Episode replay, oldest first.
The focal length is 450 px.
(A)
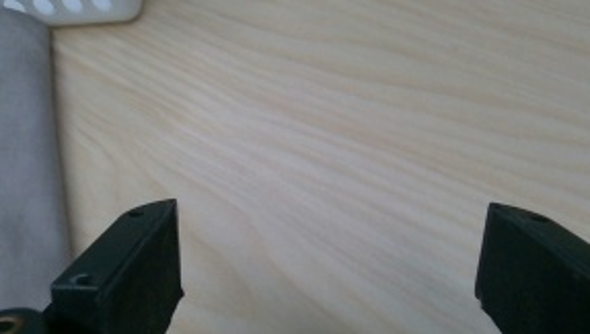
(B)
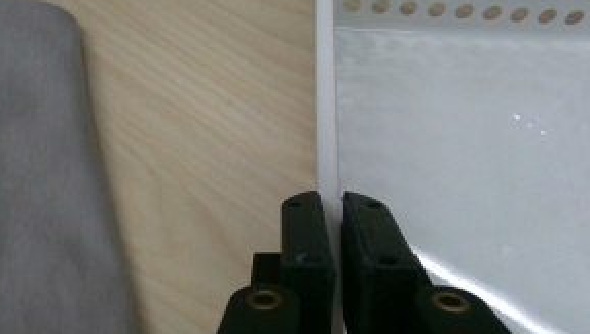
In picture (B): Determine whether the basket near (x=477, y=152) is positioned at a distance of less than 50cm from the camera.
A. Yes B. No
A.
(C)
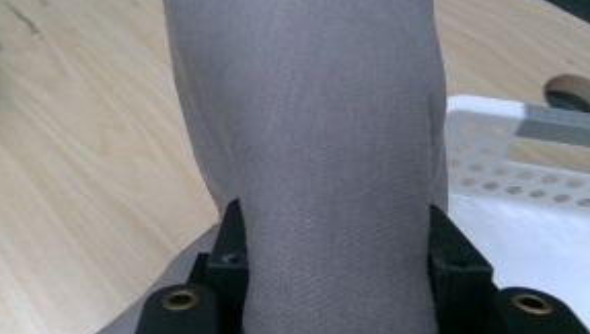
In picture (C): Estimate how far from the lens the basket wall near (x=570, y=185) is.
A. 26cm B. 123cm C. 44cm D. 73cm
A.
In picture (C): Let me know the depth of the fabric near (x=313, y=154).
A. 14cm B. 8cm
B.
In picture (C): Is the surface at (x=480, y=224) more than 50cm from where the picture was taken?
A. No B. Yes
A.
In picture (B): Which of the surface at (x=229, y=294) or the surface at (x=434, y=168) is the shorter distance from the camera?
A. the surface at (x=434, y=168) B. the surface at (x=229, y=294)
B.
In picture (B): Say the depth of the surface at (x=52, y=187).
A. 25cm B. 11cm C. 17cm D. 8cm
C.
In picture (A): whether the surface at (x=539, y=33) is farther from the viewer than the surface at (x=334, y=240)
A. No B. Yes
B.
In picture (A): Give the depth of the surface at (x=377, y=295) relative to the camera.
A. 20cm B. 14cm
B.
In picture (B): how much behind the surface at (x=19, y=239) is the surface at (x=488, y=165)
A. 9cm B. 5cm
B.
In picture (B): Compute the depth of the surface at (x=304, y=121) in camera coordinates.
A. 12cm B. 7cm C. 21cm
C.
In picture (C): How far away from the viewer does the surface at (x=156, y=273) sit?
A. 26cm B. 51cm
A.
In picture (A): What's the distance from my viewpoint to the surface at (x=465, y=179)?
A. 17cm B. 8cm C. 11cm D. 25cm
A.
